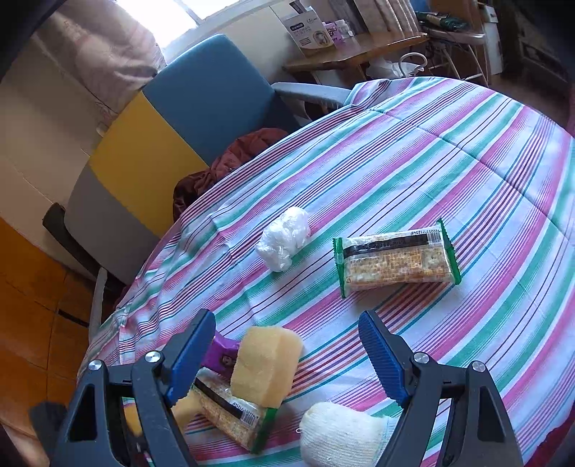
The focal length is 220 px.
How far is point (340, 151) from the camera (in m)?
0.298
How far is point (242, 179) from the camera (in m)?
0.371
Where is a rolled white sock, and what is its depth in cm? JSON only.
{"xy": [338, 435], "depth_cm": 10.5}
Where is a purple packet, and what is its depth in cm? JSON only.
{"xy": [223, 354], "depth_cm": 19.9}
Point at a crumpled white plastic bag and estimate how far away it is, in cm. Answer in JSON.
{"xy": [284, 243], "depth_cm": 22.8}
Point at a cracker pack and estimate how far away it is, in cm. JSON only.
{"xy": [234, 410], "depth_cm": 16.8}
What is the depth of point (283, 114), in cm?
72.3
